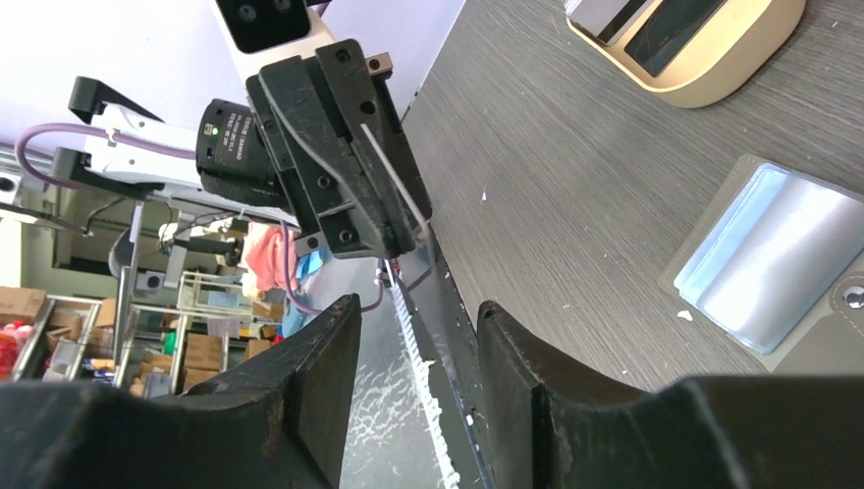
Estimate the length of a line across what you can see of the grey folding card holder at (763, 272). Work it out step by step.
True span ~ 9.7 cm
Opposite edges: (746, 347), (851, 192)
Span in the image = sqrt((851 - 746)**2 + (347 - 192)**2) = 187 px
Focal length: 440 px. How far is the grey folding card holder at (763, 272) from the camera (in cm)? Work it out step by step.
Distance from the camera = focal length * true span / span in the image = 440 * 9.7 / 187 = 22.8 cm
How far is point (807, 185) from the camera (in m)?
0.24
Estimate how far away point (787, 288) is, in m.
0.24
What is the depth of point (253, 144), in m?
0.29
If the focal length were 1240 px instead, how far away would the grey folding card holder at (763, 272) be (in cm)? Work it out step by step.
Distance from the camera = focal length * true span / span in the image = 1240 * 9.7 / 187 = 64.3 cm
